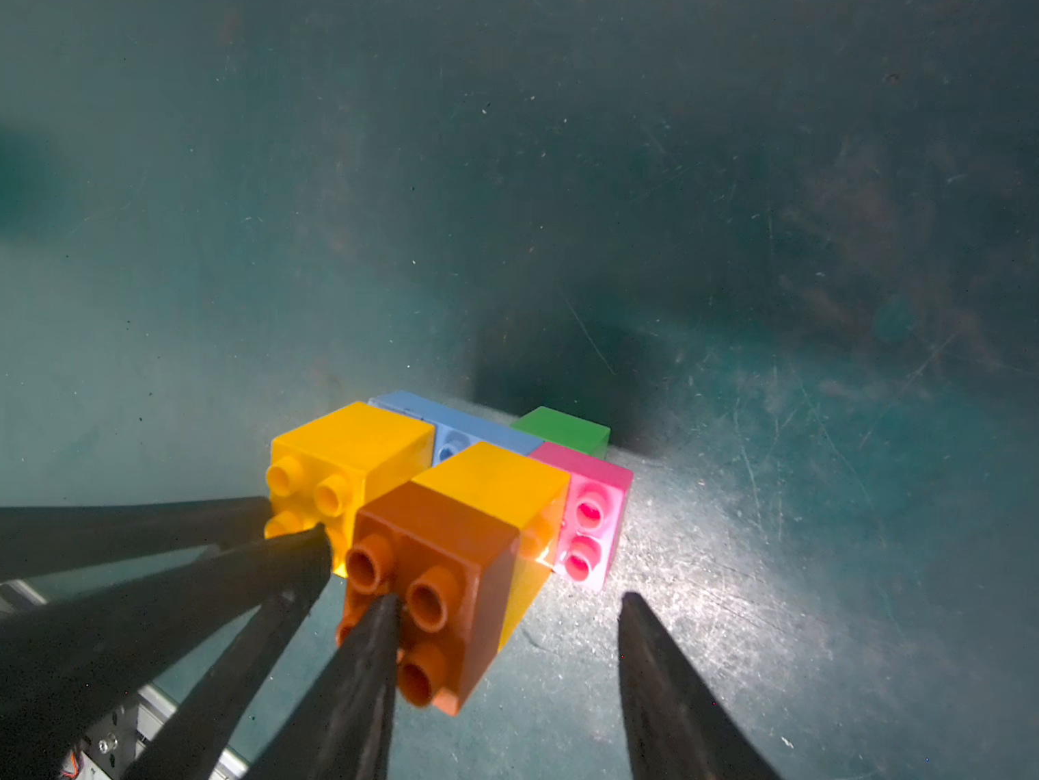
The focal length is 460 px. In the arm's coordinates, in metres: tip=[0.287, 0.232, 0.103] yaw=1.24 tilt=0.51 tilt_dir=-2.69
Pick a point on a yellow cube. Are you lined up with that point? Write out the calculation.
Yellow cube: pixel (361, 450)
Going straight down, the gripper lands at: (497, 626)
Offset right in the picture ~ -0.043 m
Offset up in the picture ~ 0.026 m
Picture right, in the arm's axes = (cos(yaw), sin(yaw)) = (cos(1.24), sin(1.24)) = (0.325, 0.946)
Picture up, in the arm's axes = (-sin(yaw), cos(yaw)) = (-0.946, 0.325)
Move = offset right * picture right + offset up * picture up = -0.043 * (0.325, 0.946) + 0.026 * (-0.946, 0.325) = (-0.039, -0.032) m
Target = tip + move = (0.287, 0.232) + (-0.039, -0.032) = (0.248, 0.200) m
Length of the move = sqrt((-0.039)**2 + (-0.032)**2) = 0.050 m
Lined up (within 0.02 m)? 0.050 >= 0.02, so no
